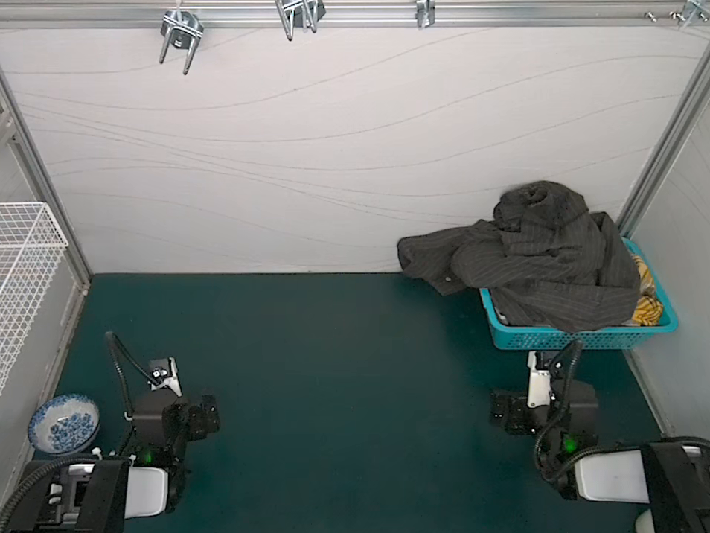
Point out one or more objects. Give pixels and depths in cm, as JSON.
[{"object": "blue white ceramic bowl", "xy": [65, 426], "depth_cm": 98.0}]
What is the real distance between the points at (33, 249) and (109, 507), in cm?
41.9
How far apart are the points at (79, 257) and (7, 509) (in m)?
0.863
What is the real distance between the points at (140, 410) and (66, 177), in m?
0.599
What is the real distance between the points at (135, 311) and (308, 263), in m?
0.398
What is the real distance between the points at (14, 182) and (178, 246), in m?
0.340
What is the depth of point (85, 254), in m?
1.237
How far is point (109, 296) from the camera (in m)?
1.215
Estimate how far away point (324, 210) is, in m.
1.147
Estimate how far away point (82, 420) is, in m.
0.981
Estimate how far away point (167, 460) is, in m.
0.755
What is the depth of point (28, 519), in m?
0.477
